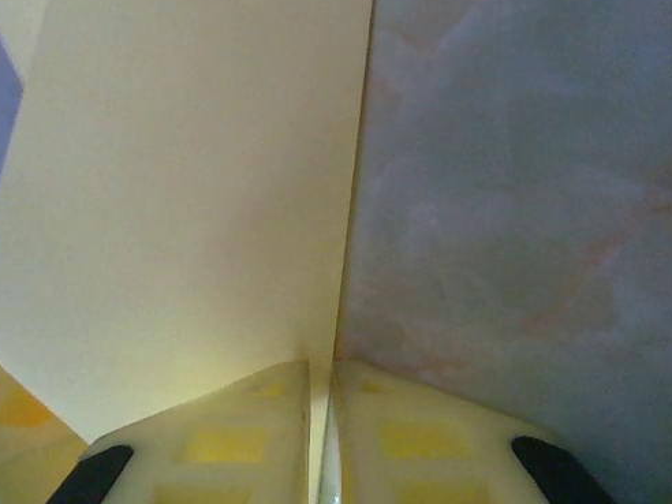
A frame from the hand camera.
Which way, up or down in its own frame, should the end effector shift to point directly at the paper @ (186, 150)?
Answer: up
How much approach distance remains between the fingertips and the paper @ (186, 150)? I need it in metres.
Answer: 0.007
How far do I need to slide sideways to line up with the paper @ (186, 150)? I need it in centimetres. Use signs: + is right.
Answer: -2.1
